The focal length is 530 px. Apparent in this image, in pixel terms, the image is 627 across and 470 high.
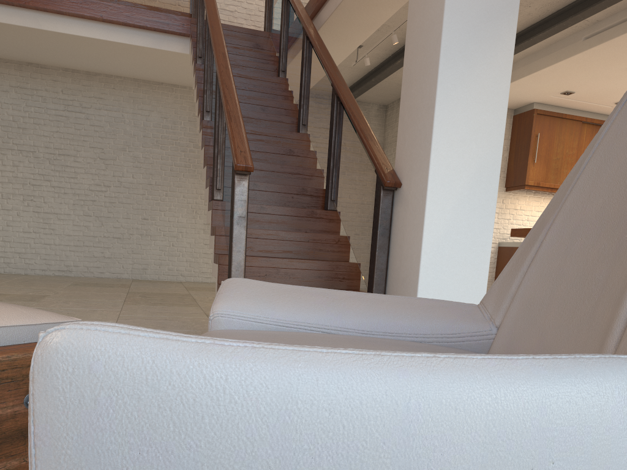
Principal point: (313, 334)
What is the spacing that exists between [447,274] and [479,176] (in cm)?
57

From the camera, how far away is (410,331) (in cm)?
120

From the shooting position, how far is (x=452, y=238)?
299 cm

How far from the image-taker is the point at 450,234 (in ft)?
9.78

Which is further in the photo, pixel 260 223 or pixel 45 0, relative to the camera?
pixel 45 0

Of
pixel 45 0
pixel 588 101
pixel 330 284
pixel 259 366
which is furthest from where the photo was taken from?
pixel 588 101

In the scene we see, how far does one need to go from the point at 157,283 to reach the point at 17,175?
2.40 m

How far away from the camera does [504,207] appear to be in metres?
7.95

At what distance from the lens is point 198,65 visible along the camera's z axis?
218 inches

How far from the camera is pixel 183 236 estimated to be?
26.8ft

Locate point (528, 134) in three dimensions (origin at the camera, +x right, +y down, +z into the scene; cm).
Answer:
(299, -277, 741)

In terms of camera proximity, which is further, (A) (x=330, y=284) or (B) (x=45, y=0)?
(B) (x=45, y=0)

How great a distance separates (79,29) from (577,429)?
7.27 meters

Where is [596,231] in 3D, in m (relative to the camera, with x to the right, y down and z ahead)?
(0.48, -0.18, 0.91)

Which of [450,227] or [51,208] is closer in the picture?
[450,227]

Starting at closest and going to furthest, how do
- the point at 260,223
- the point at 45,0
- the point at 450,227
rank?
the point at 450,227 → the point at 260,223 → the point at 45,0

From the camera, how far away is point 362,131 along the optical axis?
3557mm

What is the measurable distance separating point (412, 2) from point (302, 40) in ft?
7.66

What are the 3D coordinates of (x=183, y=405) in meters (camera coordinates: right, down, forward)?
(-0.10, 0.06, 0.42)

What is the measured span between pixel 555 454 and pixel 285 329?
80 centimetres

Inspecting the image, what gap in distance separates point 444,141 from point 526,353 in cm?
218

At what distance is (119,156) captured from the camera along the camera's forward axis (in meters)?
7.73

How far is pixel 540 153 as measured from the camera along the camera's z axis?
295 inches
